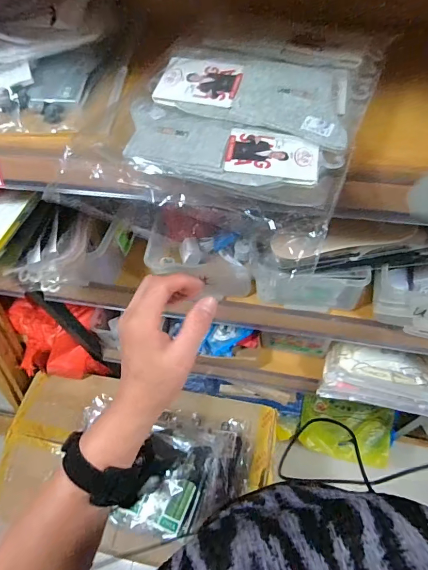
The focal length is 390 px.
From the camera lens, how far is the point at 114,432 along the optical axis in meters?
0.32

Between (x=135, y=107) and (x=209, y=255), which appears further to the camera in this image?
(x=209, y=255)

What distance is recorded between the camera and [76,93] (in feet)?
1.71

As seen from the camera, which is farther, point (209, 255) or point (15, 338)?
point (15, 338)

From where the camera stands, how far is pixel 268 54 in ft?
1.48

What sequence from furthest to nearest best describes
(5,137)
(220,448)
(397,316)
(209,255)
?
(220,448) > (209,255) > (397,316) > (5,137)

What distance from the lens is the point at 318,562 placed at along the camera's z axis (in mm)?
245

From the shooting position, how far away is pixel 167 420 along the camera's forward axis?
3.476 ft

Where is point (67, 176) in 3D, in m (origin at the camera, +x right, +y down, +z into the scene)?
(-0.147, -0.108, 0.397)

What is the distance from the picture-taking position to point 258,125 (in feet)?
1.33

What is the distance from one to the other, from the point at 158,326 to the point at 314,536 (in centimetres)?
19.2

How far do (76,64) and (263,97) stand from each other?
0.912ft

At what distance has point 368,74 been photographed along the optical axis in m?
0.46

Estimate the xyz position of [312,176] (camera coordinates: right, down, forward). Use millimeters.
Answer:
(94, -103, 373)

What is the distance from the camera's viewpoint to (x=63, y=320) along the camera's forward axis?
3.079 ft

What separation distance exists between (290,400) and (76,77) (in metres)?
1.06

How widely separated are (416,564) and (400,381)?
27.34 inches

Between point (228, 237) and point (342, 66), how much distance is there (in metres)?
0.36

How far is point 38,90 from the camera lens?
52.5 cm

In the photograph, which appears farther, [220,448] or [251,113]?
[220,448]

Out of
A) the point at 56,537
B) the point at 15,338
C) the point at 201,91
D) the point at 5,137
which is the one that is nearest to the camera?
the point at 56,537

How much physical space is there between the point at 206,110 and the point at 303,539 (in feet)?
1.32

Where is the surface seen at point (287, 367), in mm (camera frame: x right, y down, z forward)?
(203, 228, 1050)
